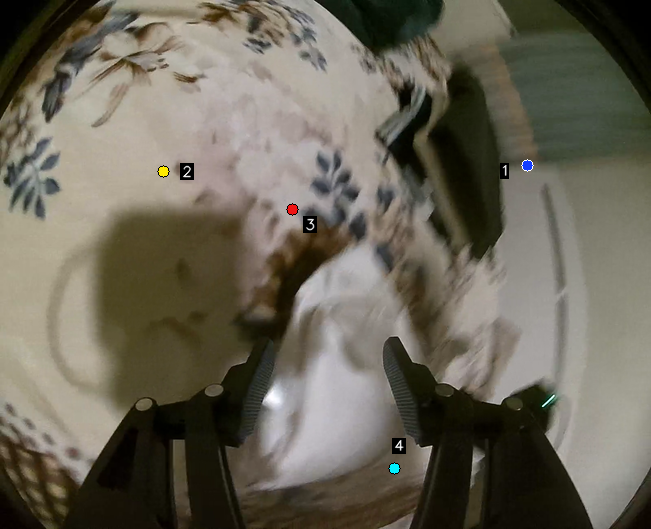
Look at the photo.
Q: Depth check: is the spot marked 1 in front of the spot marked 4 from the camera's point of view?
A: No.
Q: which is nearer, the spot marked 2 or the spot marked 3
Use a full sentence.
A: From the camera's viewpoint, the closer of the spot marked 2 and the spot marked 3 is the spot marked 2.
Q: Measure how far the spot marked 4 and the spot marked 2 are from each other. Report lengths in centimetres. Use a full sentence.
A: distance from the spot marked 4 to the spot marked 2 is roughly 48.7 cm
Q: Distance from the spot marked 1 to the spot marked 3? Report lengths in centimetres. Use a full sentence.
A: Taking depth into account, the spot marked 3 and the spot marked 1 are 166.2 cm apart.
